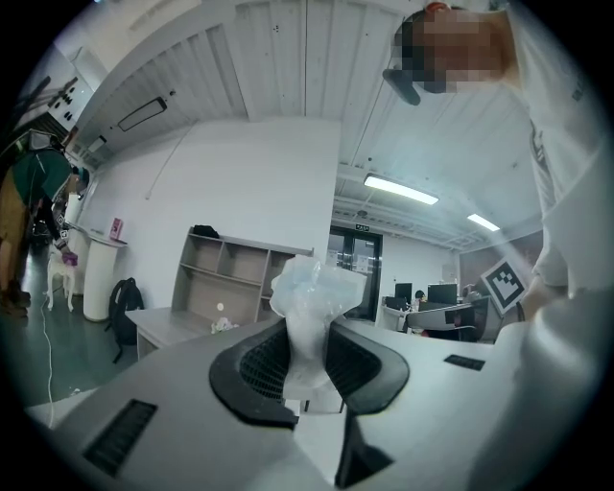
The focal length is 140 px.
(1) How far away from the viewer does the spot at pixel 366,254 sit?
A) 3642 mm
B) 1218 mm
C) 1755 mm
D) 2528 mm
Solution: A) 3642 mm
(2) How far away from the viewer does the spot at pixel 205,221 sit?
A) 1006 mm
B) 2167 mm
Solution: A) 1006 mm
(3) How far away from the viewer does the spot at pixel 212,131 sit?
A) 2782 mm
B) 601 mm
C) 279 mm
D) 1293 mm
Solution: D) 1293 mm
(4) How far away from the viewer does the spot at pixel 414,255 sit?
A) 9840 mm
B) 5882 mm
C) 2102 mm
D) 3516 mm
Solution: D) 3516 mm
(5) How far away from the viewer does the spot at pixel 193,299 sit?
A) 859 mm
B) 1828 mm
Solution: A) 859 mm
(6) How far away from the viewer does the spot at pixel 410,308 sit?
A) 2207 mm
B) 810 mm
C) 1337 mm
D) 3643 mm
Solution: A) 2207 mm
